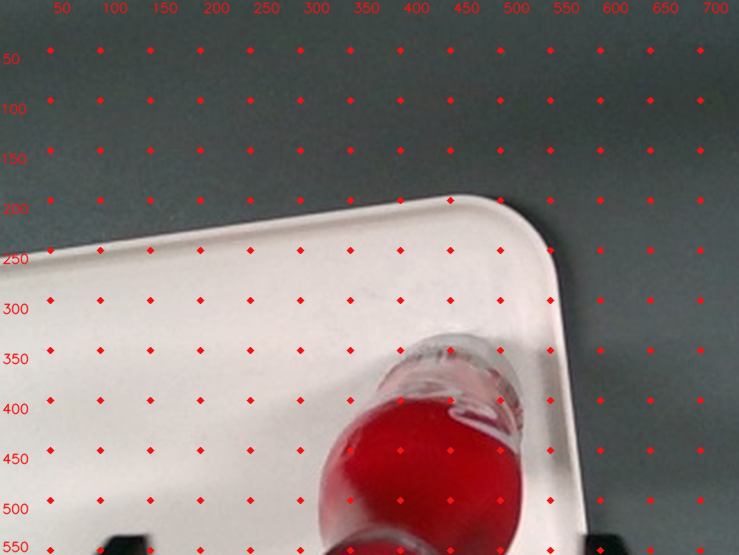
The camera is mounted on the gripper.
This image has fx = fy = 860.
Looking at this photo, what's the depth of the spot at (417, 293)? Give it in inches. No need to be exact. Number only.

13

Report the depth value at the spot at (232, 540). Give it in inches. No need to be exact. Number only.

13

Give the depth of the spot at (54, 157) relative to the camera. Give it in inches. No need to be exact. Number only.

13

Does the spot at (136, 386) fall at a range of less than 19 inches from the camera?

yes

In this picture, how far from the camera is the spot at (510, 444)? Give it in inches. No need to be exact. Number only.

9

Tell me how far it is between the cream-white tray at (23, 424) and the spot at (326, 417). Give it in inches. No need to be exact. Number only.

5

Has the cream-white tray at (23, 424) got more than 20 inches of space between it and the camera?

no

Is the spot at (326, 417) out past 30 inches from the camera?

no

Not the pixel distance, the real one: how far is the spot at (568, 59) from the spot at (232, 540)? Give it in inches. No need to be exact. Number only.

9

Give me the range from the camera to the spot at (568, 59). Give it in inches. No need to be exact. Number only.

12

